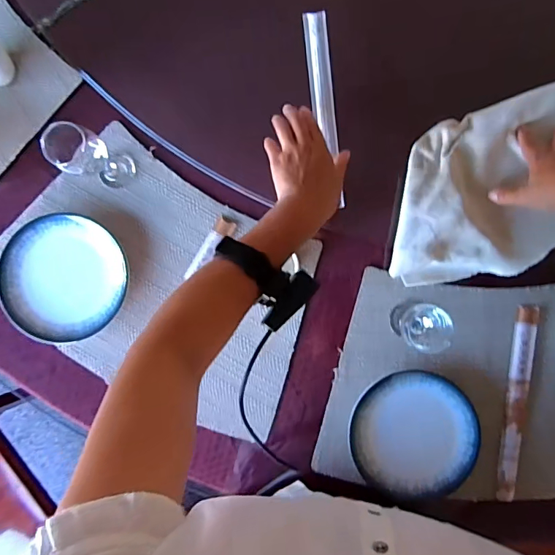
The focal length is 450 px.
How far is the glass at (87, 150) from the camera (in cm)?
57.8
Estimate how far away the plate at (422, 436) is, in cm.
62.3
